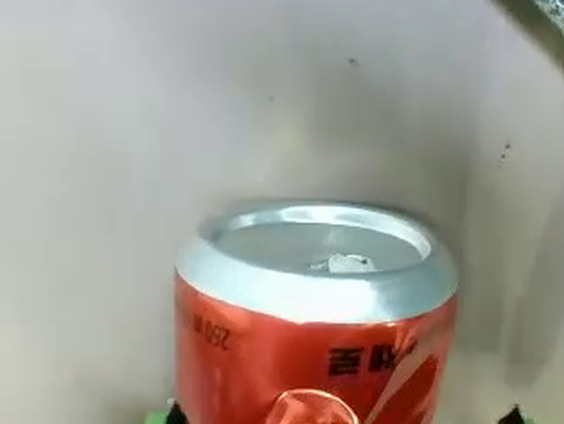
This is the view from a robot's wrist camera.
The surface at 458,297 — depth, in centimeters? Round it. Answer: around 14 centimeters
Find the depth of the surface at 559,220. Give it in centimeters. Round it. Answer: around 14 centimeters
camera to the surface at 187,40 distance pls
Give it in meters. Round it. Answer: around 0.14 meters
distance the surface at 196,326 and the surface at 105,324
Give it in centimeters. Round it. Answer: around 6 centimeters
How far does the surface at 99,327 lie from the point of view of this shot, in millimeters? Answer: around 159 millimeters
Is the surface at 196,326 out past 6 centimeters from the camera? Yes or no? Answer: yes
